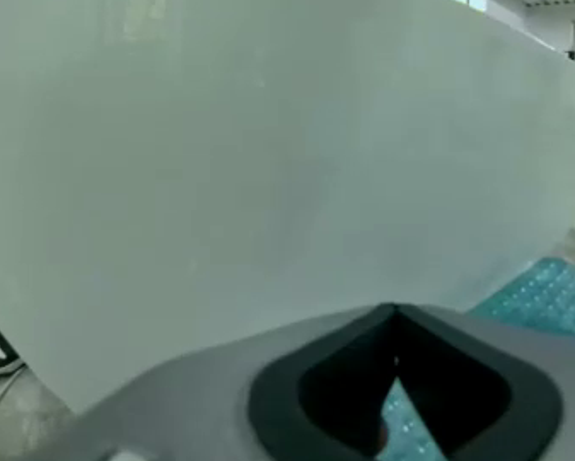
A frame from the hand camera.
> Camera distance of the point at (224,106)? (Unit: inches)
It's roughly 9.7 inches from the lens.
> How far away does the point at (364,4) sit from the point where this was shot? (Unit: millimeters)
It's about 214 millimeters away.
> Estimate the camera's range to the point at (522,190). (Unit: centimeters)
Roughly 41.7 centimeters from the viewpoint.
